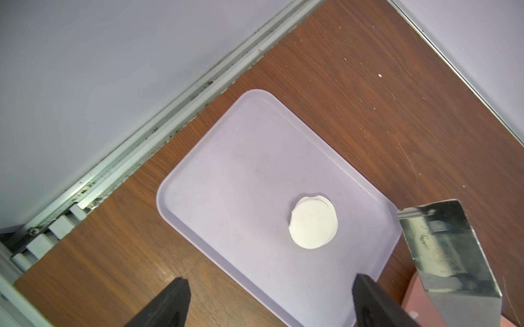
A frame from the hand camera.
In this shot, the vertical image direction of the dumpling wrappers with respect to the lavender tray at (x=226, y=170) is down.
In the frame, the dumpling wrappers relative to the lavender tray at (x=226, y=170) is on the right.
